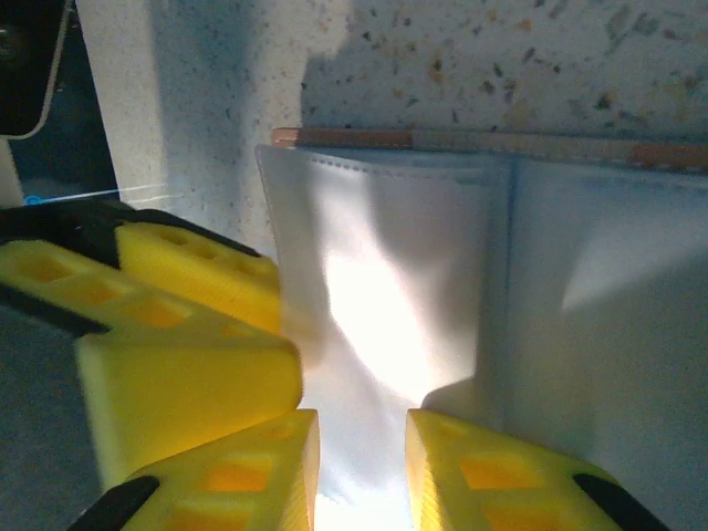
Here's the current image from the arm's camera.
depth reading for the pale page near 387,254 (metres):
0.092
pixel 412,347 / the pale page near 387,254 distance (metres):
0.021
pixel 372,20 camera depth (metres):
0.093
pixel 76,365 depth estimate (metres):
0.067
